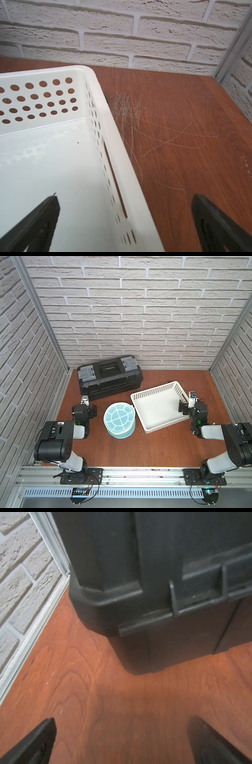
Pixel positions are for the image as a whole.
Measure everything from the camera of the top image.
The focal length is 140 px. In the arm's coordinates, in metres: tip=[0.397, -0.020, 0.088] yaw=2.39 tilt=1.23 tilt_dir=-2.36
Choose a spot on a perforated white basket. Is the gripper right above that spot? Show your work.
Perforated white basket: pixel (7, 76)
Where the gripper would land: (126, 205)
Offset right in the picture ≈ -0.150 m
Offset up in the picture ≈ 0.133 m
Picture right, in the arm's axes = (cos(yaw), sin(yaw)) = (cos(2.39), sin(2.39)) = (-0.731, 0.683)
Picture up, in the arm's axes = (-sin(yaw), cos(yaw)) = (-0.683, -0.731)
Move = offset right × picture right + offset up × picture up = -0.150 × (-0.731, 0.683) + 0.133 × (-0.683, -0.731) = (0.019, -0.200) m
New position = tip + move = (0.397, -0.020) + (0.019, -0.200) = (0.416, -0.220) m
Distance to move = √(0.019² + (-0.200)²) = 0.201 m
Lined up (within 0.02 m)? 0.201 ≥ 0.02, so no
